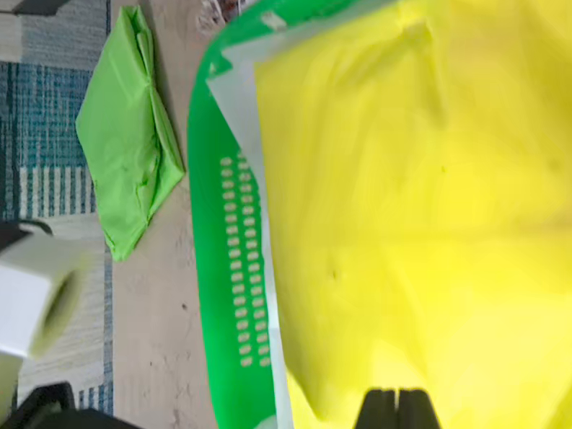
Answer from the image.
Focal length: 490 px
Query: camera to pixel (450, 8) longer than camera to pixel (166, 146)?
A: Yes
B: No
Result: B: No
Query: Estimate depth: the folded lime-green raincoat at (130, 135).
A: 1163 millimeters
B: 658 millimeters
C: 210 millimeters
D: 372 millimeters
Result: B: 658 millimeters
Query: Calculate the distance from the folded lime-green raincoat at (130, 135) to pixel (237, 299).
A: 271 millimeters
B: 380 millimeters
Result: B: 380 millimeters
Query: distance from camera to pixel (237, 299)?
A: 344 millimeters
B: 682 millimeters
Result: A: 344 millimeters
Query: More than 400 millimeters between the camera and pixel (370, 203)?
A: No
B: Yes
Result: A: No
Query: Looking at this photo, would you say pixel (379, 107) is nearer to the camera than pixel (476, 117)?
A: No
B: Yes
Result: A: No
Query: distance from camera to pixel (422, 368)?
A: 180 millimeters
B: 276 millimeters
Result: A: 180 millimeters
